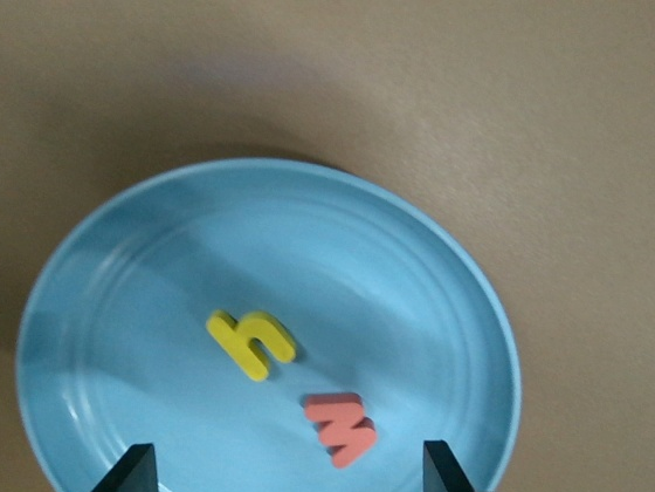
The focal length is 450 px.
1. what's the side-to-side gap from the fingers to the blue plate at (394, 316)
From here, 4.1 cm to the right.
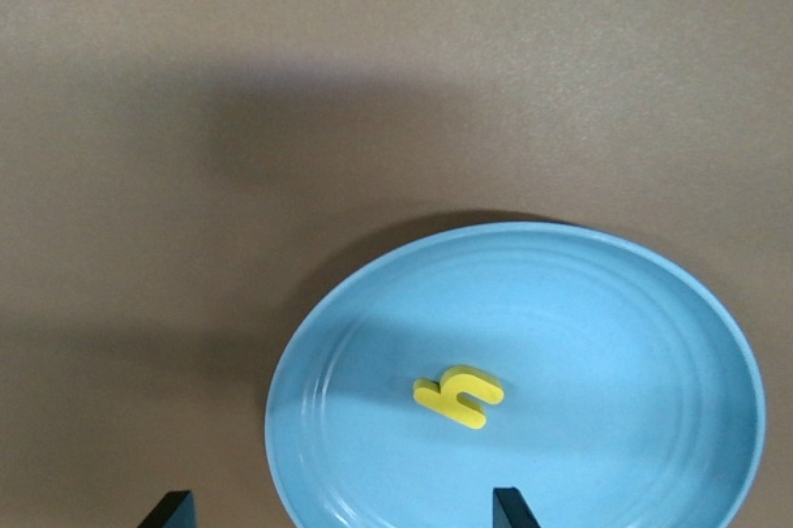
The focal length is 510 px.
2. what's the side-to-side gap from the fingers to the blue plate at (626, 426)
From here, 11.9 cm to the right.
